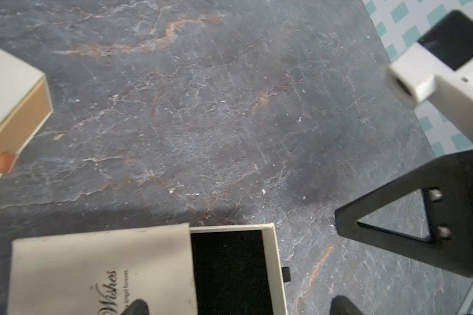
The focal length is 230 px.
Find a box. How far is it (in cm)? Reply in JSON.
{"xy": [204, 274], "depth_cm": 14.8}
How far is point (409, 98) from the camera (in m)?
0.17
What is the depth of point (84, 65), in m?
0.17
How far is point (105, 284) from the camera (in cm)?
11.2
